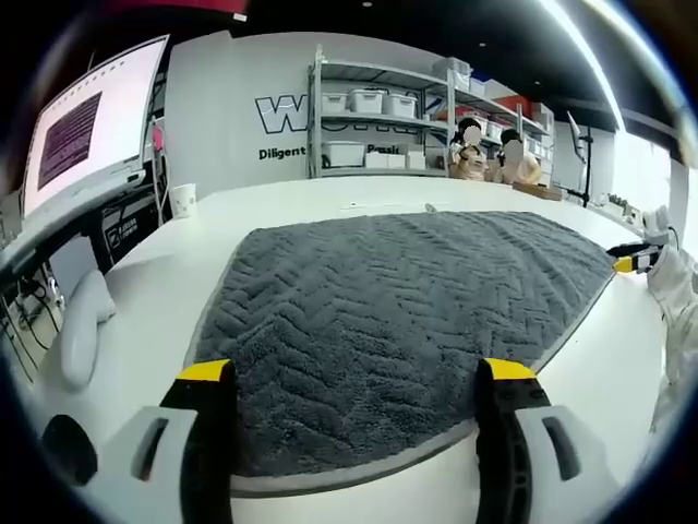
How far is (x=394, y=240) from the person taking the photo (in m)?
0.291

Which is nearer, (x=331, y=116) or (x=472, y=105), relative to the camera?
(x=331, y=116)

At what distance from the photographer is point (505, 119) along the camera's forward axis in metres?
2.793

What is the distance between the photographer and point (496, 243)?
11.24 inches

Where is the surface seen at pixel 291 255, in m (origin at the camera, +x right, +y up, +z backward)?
(-0.068, 0.006, -0.249)

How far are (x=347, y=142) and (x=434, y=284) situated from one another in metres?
2.330

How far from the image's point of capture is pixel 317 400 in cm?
10.1

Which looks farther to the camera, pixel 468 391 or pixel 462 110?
pixel 462 110

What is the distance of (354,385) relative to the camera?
0.109 metres

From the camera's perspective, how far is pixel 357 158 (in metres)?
2.282

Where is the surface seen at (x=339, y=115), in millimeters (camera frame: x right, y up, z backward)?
(-125, 1359, -1834)

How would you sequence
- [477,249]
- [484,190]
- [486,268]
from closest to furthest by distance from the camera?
[486,268]
[477,249]
[484,190]

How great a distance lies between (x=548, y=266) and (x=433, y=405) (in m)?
0.255

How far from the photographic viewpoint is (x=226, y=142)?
2.027 metres

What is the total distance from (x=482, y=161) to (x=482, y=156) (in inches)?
1.89

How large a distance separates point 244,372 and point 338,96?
2430mm

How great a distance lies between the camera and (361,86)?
220.8 centimetres
